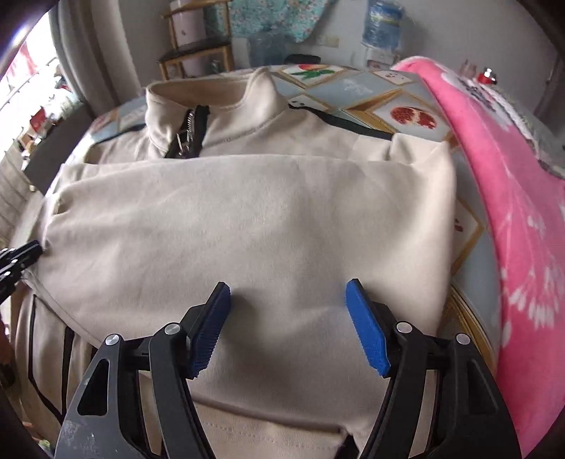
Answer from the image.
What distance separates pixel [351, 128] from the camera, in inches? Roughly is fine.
approximately 8 inches
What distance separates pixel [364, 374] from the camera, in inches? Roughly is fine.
approximately 3 inches
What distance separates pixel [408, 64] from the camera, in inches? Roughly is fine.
approximately 14 inches
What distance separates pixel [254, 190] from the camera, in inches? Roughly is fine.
approximately 5 inches
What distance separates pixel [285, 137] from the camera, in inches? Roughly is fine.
approximately 7 inches
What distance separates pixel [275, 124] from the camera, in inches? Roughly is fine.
approximately 7 inches
